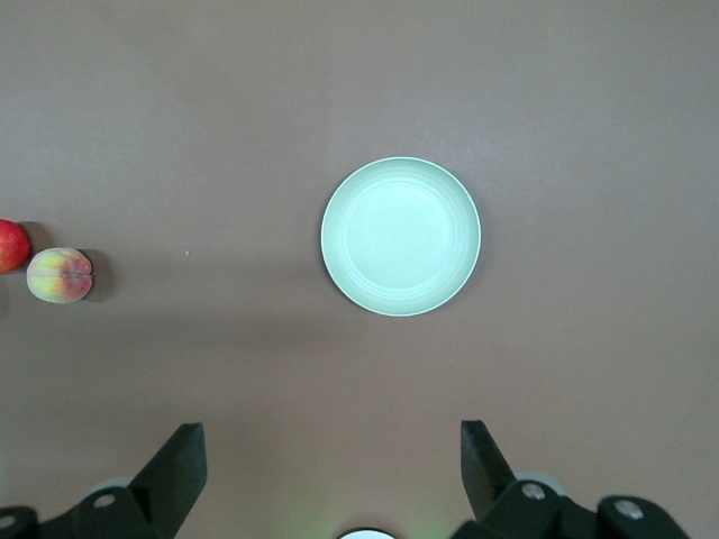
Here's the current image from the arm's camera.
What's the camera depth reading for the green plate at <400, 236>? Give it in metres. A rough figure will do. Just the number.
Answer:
0.62
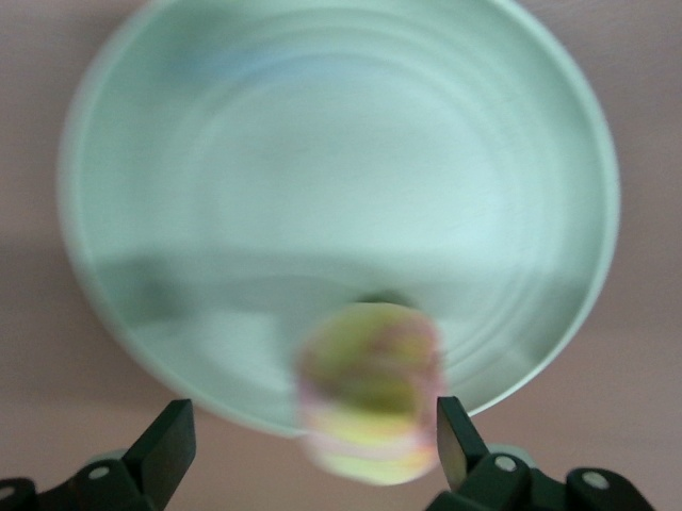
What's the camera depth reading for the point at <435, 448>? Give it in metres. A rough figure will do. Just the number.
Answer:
0.15
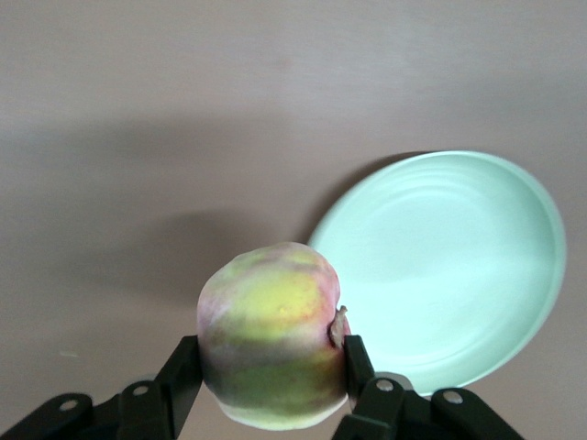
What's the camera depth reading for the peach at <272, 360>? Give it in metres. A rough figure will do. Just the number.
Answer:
0.12
